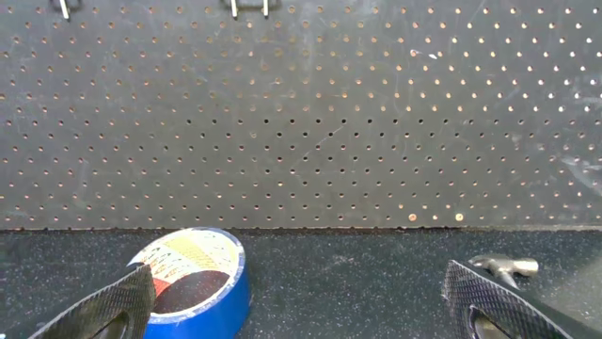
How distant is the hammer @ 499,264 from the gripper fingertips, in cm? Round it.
26
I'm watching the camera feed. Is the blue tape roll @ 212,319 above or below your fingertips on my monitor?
below
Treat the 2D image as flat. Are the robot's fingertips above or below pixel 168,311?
above
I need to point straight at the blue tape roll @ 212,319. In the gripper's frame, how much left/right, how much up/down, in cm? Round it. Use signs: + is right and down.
(-6, 11)
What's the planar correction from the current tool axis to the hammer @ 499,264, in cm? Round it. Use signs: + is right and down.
(18, 13)
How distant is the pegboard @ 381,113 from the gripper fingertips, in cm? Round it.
23
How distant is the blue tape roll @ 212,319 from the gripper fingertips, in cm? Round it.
14
